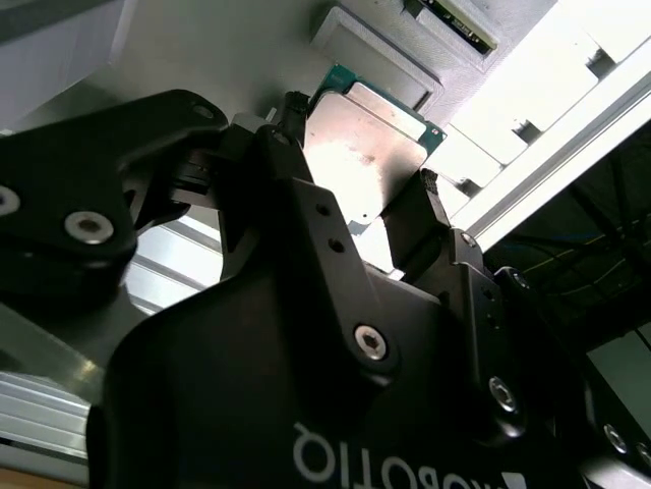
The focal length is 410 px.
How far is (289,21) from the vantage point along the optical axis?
0.542 feet

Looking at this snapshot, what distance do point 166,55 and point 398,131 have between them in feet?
0.36

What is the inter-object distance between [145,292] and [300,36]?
20.0 centimetres

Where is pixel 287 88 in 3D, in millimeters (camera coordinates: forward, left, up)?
(182, 16, 70)

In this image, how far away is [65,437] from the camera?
42.6cm

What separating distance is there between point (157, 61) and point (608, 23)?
0.640 feet

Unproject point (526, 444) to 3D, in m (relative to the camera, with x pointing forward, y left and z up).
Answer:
(0.081, -0.041, -0.041)

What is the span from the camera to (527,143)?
206mm

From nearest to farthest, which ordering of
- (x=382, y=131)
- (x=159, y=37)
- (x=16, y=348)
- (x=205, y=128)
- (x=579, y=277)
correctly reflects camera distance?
(x=16, y=348), (x=205, y=128), (x=382, y=131), (x=159, y=37), (x=579, y=277)

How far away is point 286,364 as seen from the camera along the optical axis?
68mm

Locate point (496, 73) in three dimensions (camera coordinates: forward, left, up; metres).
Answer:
(0.184, -0.080, 0.078)

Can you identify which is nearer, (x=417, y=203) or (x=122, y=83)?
(x=417, y=203)

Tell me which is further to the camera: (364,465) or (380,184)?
(380,184)

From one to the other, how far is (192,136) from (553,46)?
0.545 ft

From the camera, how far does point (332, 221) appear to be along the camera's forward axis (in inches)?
3.58

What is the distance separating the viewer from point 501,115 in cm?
19.7

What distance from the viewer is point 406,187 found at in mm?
156

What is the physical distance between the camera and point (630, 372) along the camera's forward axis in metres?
1.01

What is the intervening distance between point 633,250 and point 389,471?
103.0 cm

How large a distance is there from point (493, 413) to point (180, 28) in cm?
17.8

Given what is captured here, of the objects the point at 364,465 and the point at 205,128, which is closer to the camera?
the point at 364,465

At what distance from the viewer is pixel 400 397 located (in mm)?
73

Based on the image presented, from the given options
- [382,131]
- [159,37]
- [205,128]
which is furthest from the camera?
[159,37]
